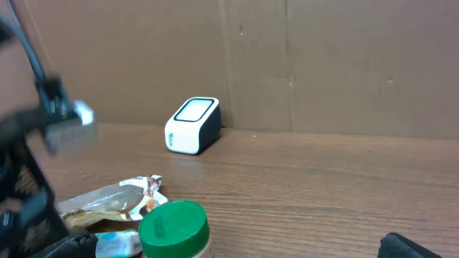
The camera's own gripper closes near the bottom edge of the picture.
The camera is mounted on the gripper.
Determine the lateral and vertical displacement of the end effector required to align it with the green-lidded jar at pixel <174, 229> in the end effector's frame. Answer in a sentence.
Move the gripper 6.6 cm to the left and 11.2 cm down.

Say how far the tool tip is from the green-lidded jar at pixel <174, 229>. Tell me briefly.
Roughly 18.7 cm.

